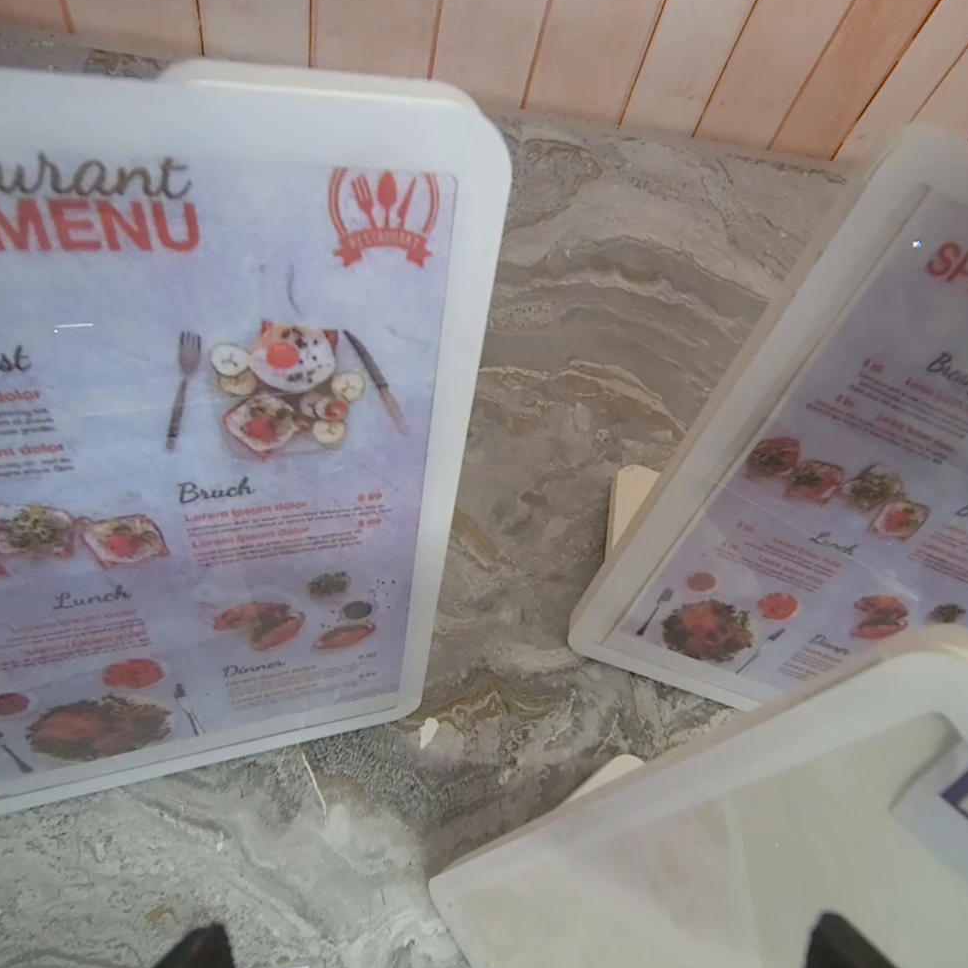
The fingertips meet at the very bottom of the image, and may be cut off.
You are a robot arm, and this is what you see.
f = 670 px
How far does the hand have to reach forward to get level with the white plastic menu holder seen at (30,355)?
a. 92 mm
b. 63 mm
b.
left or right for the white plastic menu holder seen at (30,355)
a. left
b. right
a.
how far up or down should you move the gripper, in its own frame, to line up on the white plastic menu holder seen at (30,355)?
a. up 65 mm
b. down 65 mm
a.
